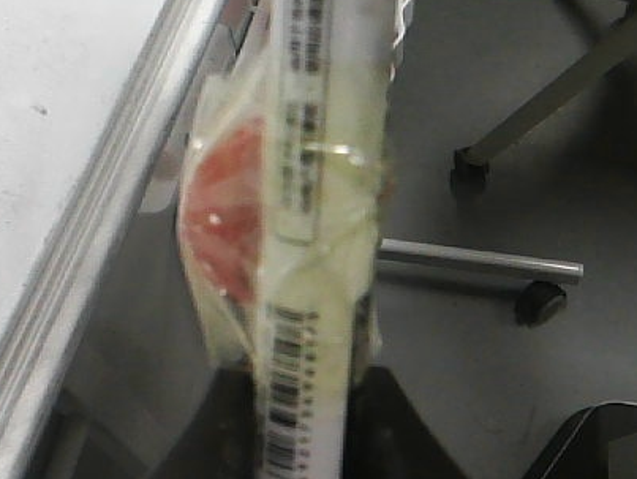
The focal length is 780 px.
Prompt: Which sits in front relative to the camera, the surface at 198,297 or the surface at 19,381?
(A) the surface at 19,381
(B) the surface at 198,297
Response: B

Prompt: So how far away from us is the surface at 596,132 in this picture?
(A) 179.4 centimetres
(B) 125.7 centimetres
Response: B

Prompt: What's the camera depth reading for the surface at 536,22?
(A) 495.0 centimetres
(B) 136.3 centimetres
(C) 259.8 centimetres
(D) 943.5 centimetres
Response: B

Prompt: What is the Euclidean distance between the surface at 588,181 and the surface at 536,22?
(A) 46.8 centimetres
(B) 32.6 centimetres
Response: B

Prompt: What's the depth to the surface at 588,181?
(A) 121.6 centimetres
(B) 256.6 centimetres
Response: A

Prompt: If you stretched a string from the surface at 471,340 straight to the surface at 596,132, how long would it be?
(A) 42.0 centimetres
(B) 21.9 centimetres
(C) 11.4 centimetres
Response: A

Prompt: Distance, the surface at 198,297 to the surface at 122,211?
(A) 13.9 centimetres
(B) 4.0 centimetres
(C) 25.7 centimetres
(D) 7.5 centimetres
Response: A

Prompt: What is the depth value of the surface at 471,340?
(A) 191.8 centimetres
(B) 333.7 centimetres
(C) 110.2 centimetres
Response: C

